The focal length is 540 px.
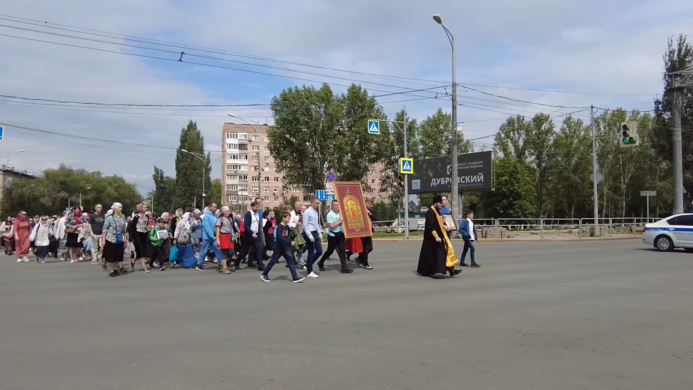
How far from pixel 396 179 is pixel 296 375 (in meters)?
62.7

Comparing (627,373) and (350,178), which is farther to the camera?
(350,178)

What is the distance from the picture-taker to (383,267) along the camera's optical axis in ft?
48.9

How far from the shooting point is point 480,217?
201 feet

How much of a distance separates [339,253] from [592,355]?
8.09m

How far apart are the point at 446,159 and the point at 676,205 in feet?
64.5

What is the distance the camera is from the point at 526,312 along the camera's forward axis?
819 cm

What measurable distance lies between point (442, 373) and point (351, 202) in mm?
9701

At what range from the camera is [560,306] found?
8791mm

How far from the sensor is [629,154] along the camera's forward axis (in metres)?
65.4

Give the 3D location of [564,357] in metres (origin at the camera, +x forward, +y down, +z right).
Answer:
(5.71, 1.72, 2.31)

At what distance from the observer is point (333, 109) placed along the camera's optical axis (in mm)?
54318

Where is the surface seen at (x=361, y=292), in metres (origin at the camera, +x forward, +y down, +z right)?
(10.30, 1.85, 0.28)

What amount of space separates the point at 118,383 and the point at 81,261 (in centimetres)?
1539

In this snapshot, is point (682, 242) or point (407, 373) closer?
point (407, 373)

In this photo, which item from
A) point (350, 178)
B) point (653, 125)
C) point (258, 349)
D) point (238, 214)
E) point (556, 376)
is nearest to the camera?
point (556, 376)

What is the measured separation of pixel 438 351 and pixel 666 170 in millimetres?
69171

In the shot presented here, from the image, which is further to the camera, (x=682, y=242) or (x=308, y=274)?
(x=682, y=242)

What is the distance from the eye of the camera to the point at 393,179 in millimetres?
68337

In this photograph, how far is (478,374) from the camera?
512 centimetres

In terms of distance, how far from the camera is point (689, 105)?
127 feet

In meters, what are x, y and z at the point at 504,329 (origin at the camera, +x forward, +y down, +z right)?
(7.06, 1.75, 2.07)

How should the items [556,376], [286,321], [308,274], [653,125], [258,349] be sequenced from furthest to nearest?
[653,125] > [308,274] > [286,321] > [258,349] > [556,376]
